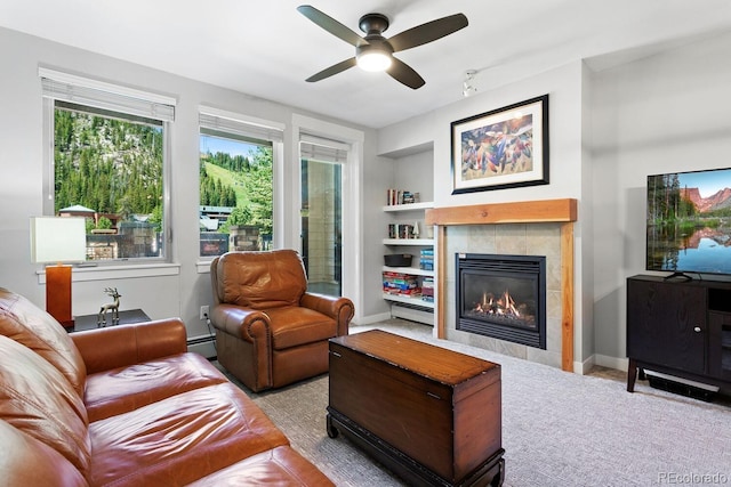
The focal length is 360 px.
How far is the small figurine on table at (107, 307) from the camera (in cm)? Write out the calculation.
Opposite edges: (107, 287), (104, 327)
Actual span ≈ 26.7 cm
Apparent span = √((107 − 104)² + (327 − 287)²) = 40 px
Distance = focal length × actual span / apparent span = 360 × 26.7 / 40 = 240.3 cm
